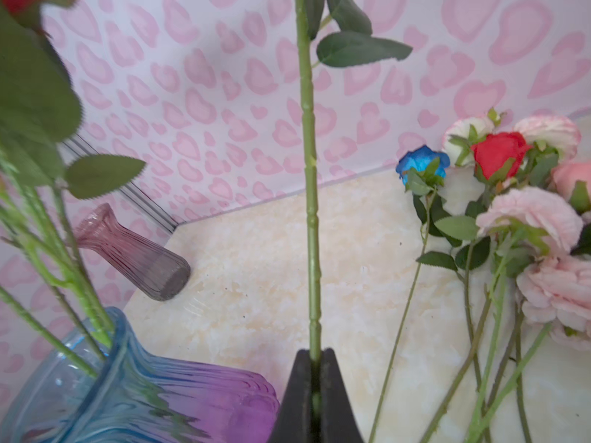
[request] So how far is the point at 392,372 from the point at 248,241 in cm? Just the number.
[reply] 39.2
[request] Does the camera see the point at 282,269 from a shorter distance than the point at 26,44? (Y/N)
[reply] N
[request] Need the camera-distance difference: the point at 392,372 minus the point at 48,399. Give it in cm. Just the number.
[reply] 6.7
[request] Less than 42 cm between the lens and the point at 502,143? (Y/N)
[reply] Y
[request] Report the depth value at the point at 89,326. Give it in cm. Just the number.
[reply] 21.9
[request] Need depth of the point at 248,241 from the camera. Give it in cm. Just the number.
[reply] 57.6
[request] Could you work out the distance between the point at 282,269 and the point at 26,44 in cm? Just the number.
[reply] 38.4
